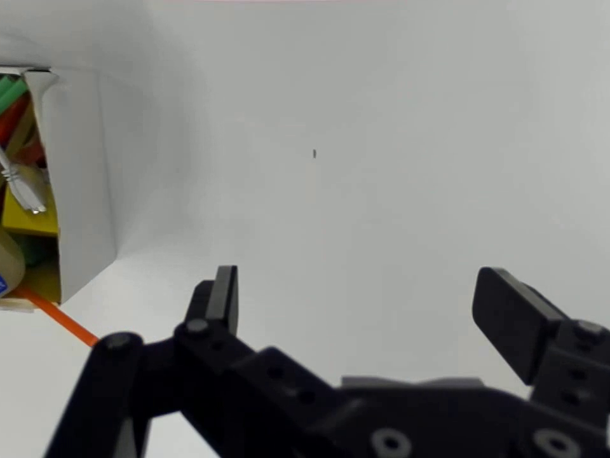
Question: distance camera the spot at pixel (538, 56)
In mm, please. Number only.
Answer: 346

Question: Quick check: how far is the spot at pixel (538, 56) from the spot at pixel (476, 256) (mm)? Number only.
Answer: 166

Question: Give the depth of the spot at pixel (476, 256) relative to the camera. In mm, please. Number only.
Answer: 400

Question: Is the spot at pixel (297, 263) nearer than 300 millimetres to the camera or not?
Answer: No.

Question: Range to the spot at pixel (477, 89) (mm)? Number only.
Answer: 355

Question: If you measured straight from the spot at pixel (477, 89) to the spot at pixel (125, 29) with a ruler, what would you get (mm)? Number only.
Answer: 290

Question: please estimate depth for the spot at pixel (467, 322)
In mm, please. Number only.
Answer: 421

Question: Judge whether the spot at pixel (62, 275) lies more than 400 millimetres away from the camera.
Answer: No.

